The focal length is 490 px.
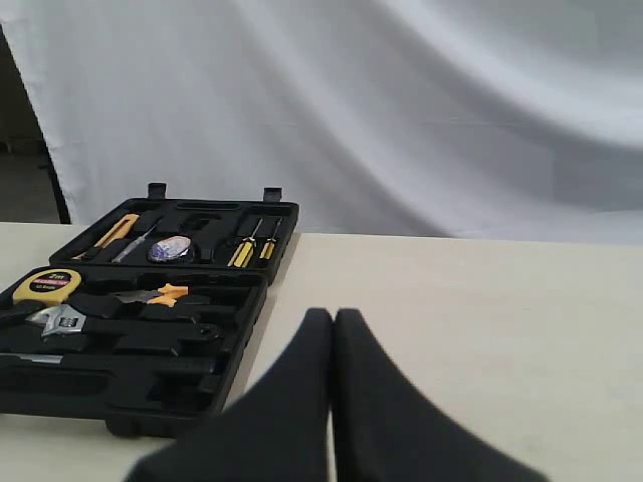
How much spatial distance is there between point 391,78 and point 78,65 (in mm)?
634

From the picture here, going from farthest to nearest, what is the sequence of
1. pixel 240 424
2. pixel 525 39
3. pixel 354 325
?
pixel 525 39, pixel 354 325, pixel 240 424

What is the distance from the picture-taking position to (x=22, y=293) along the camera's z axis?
0.510 meters

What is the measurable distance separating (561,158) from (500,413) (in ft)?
2.382

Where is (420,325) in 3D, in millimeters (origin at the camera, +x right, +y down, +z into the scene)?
(100, 106, 499)

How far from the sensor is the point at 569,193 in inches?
39.60

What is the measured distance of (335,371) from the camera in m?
0.096

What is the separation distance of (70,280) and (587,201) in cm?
94.2

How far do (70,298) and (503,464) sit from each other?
52.8 centimetres

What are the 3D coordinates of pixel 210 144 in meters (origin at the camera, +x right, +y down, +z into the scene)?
(-0.237, -0.166, 1.068)

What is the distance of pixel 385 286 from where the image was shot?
568 mm

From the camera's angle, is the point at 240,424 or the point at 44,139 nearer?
the point at 240,424

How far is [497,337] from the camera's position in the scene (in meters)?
0.479

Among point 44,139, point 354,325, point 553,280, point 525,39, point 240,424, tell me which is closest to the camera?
point 240,424

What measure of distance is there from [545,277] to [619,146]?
53.2 centimetres

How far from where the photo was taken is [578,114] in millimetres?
940

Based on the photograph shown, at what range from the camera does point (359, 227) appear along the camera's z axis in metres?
1.086

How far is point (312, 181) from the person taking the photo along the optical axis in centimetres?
106.0

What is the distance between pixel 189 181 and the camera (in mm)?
1117

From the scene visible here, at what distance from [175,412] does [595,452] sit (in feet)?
0.989

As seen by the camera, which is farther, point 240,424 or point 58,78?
point 58,78

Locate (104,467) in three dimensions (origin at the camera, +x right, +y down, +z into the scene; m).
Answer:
(-0.148, 0.170, 0.344)
